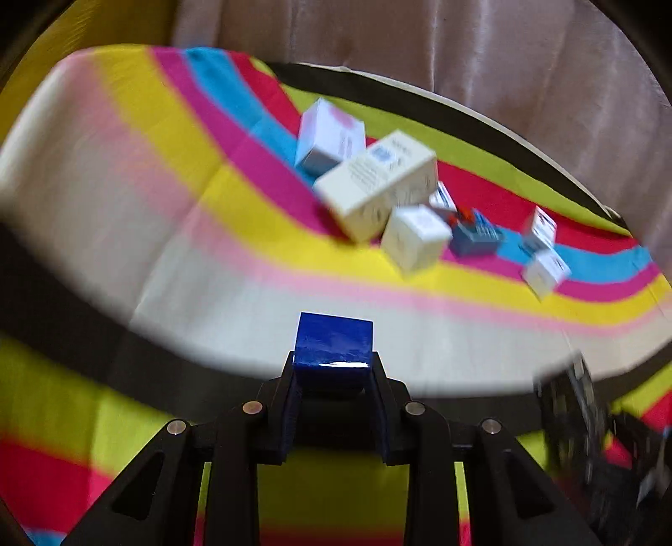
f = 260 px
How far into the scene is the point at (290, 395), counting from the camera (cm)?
about 9.0 cm
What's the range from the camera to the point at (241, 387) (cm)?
about 12.7 cm
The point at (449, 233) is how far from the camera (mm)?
about 195 mm
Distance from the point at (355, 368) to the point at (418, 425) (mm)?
about 34 mm
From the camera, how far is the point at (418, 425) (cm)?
about 6.7 cm
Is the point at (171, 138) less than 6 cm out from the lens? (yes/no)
no
